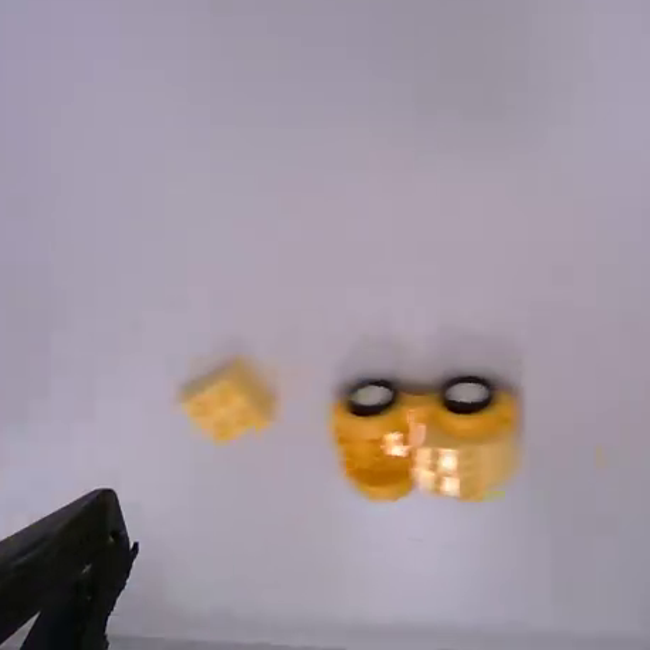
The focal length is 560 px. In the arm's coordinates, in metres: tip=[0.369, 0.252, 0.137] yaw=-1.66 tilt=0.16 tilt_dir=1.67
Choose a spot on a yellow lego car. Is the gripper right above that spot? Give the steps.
Yellow lego car: pixel (443, 440)
Spot straight below the gripper: (456, 216)
Error right in the image ≈ 0.000 m
Error up in the image ≈ -0.099 m
Image right, in the arm's axes = (cos(yaw), sin(yaw)) = (cos(-1.66), sin(-1.66)) = (-0.089, -0.996)
Image up, in the arm's axes = (-sin(yaw), cos(yaw)) = (0.996, -0.089)
Move = error right * image right + error up * image up = 0.000 * (-0.089, -0.996) + (-0.099) * (0.996, -0.089) = (-0.099, 0.009) m
Goal = tip + move = (0.369, 0.252) + (-0.099, 0.009) = (0.270, 0.261) m
Distance to move = sqrt((-0.099)^2 + 0.009^2) = 0.099 m
Lined up (within 0.02 m)? 0.099 >= 0.02, so no
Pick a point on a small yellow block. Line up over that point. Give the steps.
Small yellow block: pixel (229, 400)
Spot straight below the gripper: (456, 216)
Error right in the image ≈ -0.111 m
Error up in the image ≈ -0.095 m
Image right, in the arm's axes = (cos(yaw), sin(yaw)) = (cos(-1.66), sin(-1.66)) = (-0.089, -0.996)
Image up, in the arm's axes = (-sin(yaw), cos(yaw)) = (0.996, -0.089)
Move = error right * image right + error up * image up = -0.111 * (-0.089, -0.996) + (-0.095) * (0.996, -0.089) = (-0.085, 0.119) m
Goal = tip + move = (0.369, 0.252) + (-0.085, 0.119) = (0.284, 0.371) m
Distance to move = sqrt((-0.085)^2 + 0.119^2) = 0.146 m
Lined up before the move (within 0.02 m)? 0.146 >= 0.02, so no
